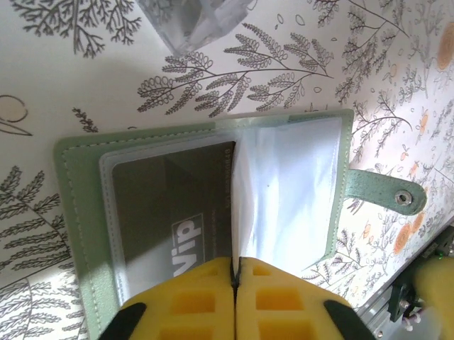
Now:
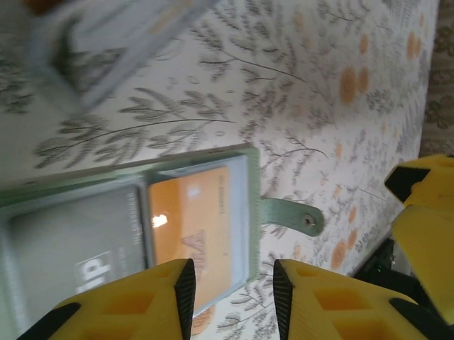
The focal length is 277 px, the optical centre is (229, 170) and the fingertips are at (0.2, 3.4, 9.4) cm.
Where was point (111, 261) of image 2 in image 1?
[202, 224]
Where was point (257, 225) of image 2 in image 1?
[340, 199]
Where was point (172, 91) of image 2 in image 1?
[278, 32]
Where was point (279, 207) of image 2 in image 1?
[366, 180]
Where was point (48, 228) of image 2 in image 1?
[150, 181]
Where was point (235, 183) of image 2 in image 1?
[326, 150]
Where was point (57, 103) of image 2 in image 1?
[164, 33]
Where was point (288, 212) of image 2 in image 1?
[376, 187]
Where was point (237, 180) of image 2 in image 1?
[328, 146]
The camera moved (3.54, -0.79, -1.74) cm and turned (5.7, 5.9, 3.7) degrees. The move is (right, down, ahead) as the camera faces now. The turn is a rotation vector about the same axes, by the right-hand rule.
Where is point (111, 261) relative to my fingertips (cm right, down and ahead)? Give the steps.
In image 1: (202, 224)
Lens distortion: small
Corrected for the turn = (202, 224) rotated by (-5.7, -5.9, -3.7) degrees = (176, 257)
Shift in x = 176 - 111 = 65 px
Pixels from centre = 176 - 229 = -53 px
Depth = (focal length * move right - pixels from centre * move ahead) / shift = (277 * 3.54 - (-53) * (-1.74)) / 65 = (980.58 - 92.22) / 65 = 888.36 / 65 = 13.7 cm
Right of the camera = (x - centre x) * depth / focal length = (111 - 229) * 13.7 / 277 = -5.8 cm
Down from the camera = (y - centre y) * depth / focal length = (261 - 170) * 13.7 / 277 = 4.5 cm
Offset = (right, down, depth) - fingertips = (-5.8, 4.5, 13.7) - (0.2, 3.4, 9.4) = (-6.0, 1.1, 4.3) cm
If I closed now, would that point be between the fingertips? no
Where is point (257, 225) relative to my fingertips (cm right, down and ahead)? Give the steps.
In image 1: (340, 199)
Lens distortion: small
Corrected for the turn = (340, 199) rotated by (-5.7, -5.9, -3.7) degrees = (312, 219)
Shift in x = 312 - 257 = 55 px
Pixels from centre = 312 - 229 = 83 px
Depth = (focal length * move right - pixels from centre * move ahead) / shift = (277 * 3.54 - 83 * (-1.74)) / 55 = (980.58 - (-144.42)) / 55 = 1125 / 55 = 20.5 cm
Right of the camera = (x - centre x) * depth / focal length = (257 - 229) * 20.5 / 277 = 2.1 cm
Down from the camera = (y - centre y) * depth / focal length = (225 - 170) * 20.5 / 277 = 4.1 cm
Offset = (right, down, depth) - fingertips = (2.1, 4.1, 20.5) - (0.2, 3.4, 9.4) = (1.9, 0.7, 11.1) cm
If I closed now, would that point be between the fingertips? no
